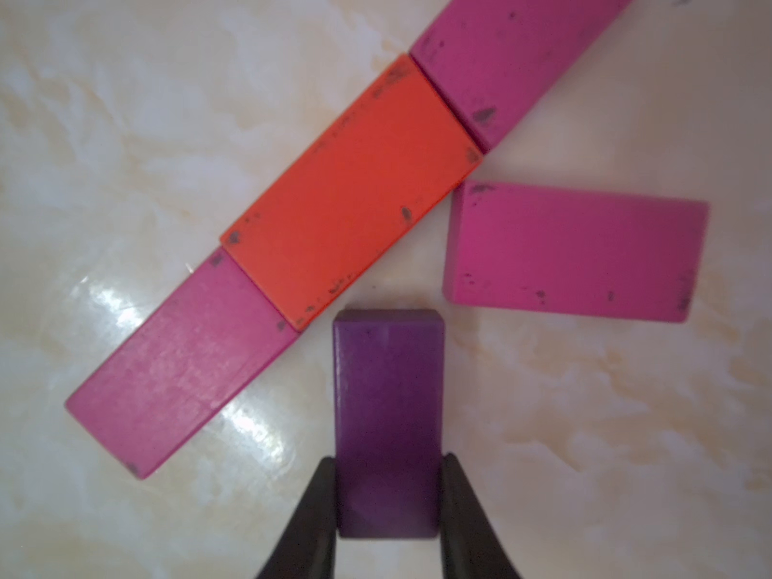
- up-down alignment to the small purple painted wooden block @ (x=494, y=51), tool frame: up by 10.0 cm
- up-down alignment to the magenta block @ (x=217, y=332), tool frame: up by 4.1 cm
- the small purple painted wooden block @ (x=494, y=51) offset from the fingertips along pointing direction: 2.8 cm
